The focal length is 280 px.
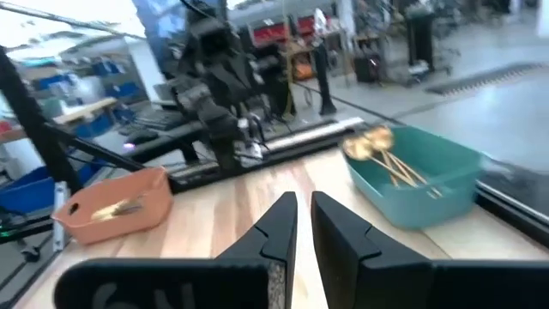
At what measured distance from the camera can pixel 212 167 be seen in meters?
0.73

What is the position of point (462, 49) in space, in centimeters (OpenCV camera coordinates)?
(318.9, -183.9, 477.7)

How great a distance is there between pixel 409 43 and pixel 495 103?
1754 millimetres

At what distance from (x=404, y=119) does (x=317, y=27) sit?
7.576ft

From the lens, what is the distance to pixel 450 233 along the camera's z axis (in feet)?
1.18

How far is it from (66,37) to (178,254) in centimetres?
406.5

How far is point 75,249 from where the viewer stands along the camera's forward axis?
559 mm

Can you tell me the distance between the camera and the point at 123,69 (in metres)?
3.63

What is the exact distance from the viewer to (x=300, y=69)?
15.507 ft

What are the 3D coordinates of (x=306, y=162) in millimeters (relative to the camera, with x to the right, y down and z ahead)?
(67, 17, 672)

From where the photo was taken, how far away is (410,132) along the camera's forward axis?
50.3cm

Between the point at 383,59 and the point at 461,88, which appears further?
the point at 383,59

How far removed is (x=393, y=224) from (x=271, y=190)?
26.4cm

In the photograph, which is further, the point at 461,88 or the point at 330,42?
the point at 330,42

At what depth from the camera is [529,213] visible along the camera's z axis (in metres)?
0.34

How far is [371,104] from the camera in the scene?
375.0 cm

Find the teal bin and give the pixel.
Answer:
(421, 175)

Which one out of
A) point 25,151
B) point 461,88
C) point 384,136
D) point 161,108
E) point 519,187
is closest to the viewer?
point 519,187

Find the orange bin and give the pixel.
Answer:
(112, 206)
